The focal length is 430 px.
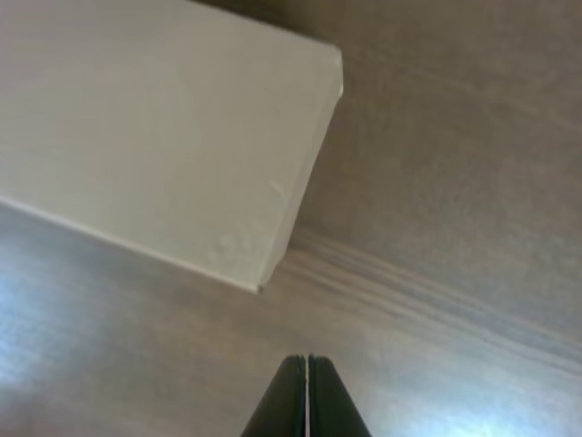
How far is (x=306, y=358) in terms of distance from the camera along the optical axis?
34.8 cm

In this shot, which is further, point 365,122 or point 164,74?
point 365,122

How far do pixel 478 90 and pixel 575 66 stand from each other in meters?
0.073

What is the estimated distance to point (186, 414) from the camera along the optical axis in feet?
1.186

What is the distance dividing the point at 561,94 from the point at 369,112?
0.471 ft

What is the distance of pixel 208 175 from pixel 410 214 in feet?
0.555

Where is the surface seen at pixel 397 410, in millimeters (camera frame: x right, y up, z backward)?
(85, -154, -342)

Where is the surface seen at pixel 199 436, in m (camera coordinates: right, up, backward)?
(-0.075, -0.181, -0.362)

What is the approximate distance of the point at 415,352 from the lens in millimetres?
338

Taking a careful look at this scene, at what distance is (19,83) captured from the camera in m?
0.241

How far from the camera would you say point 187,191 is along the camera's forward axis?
0.762 feet

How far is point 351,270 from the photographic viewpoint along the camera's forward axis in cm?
33.9

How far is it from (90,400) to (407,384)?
10.41 inches

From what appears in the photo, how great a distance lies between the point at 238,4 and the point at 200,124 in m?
0.154

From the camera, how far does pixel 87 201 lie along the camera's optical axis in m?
0.234

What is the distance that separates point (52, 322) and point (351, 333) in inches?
9.79

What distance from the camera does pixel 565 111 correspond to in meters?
0.314

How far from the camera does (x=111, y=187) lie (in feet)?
0.769

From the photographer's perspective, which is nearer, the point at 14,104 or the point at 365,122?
the point at 14,104

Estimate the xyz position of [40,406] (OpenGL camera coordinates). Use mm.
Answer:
(-213, -160, -375)

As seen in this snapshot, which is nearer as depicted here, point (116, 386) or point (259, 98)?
point (259, 98)
